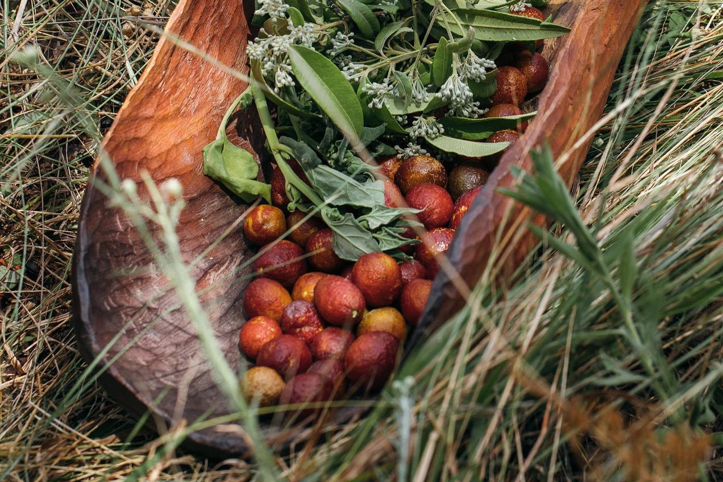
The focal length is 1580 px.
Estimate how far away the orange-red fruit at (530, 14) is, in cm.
80.5
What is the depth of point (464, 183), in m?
0.764
